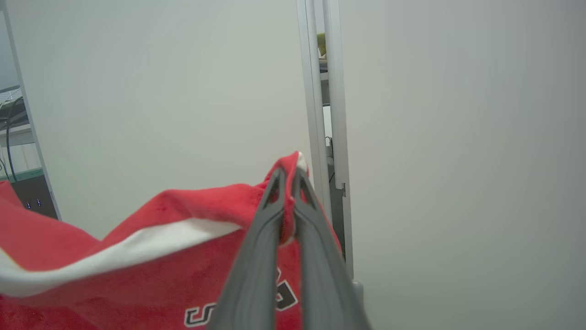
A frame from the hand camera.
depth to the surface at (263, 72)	51.8 cm.
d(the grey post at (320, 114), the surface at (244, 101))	19.3 cm.
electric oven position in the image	Not in view.
